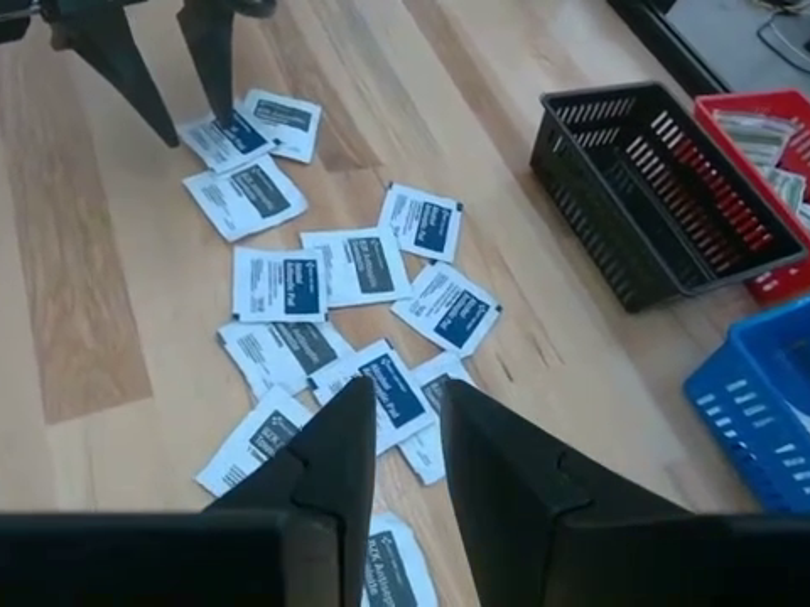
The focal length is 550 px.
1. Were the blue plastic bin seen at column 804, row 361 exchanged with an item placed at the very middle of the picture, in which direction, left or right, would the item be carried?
right
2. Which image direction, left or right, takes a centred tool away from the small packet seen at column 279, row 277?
right
